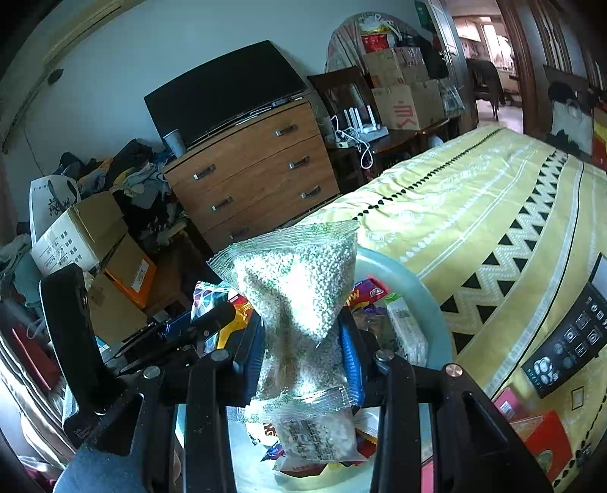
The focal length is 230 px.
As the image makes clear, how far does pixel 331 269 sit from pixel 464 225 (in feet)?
1.537

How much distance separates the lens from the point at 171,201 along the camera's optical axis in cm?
99.3

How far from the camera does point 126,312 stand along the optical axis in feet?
2.060

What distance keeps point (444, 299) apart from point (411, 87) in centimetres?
137.6

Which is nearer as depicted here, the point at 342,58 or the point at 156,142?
the point at 156,142

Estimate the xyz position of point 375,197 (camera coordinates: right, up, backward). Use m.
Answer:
(0.192, 0.146, -0.584)

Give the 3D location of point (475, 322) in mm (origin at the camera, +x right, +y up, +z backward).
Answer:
(271, -110, -279)

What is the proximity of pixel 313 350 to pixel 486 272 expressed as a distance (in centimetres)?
39.9

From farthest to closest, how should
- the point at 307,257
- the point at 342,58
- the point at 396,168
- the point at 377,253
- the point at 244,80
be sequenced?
the point at 342,58 → the point at 244,80 → the point at 396,168 → the point at 377,253 → the point at 307,257

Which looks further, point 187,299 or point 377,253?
point 187,299

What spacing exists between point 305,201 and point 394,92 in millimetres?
957

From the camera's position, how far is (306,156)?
109.9 cm

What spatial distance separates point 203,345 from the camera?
148mm

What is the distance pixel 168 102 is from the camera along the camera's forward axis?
0.908 metres

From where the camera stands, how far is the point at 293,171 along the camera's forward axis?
3.645 feet

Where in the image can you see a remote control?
(569, 341)

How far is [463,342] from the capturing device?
0.267 m

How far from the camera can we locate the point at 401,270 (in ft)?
0.858
